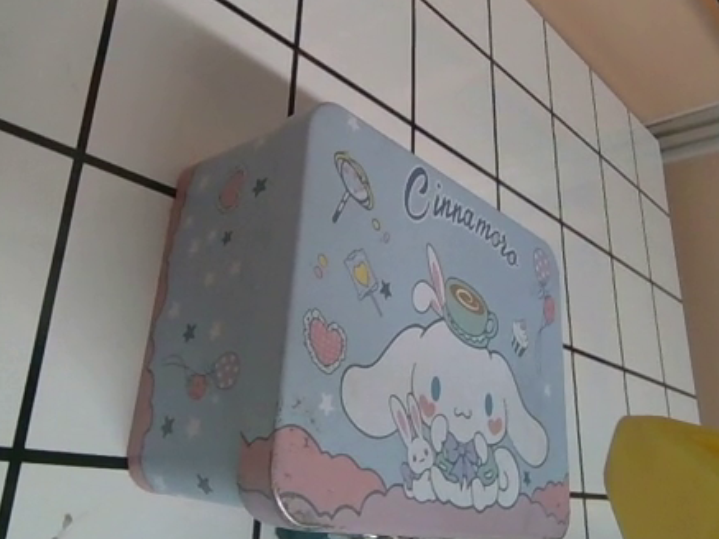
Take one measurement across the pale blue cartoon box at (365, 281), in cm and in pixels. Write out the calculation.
True size ≈ 12.7 cm
Opposite edges: (344, 531), (378, 133)
Size in pixels = √((378 - 344)² + (531 - 133)²) = 399 px
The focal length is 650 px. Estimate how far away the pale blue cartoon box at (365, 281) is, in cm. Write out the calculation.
Distance = focal length · true size / size in pixels = 650 · 12.7 / 399 = 20.7 cm
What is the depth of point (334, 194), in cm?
20.5
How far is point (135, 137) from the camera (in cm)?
25.0
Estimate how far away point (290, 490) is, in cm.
16.8
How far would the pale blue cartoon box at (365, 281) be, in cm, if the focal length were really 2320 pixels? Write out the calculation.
Distance = focal length · true size / size in pixels = 2320 · 12.7 / 399 = 73.8 cm
